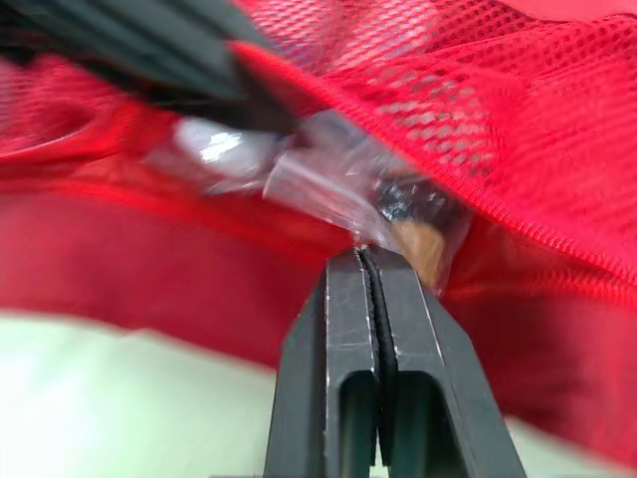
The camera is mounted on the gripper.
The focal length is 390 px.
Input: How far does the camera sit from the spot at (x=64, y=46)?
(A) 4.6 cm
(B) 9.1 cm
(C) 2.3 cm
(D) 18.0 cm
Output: B
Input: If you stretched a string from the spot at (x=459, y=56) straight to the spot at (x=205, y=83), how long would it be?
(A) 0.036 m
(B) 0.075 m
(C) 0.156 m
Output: B
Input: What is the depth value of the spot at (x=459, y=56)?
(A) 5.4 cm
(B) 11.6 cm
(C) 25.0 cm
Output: B
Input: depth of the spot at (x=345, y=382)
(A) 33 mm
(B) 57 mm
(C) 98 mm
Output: B
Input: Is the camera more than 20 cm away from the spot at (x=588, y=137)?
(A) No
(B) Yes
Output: A
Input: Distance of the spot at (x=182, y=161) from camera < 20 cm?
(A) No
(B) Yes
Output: B
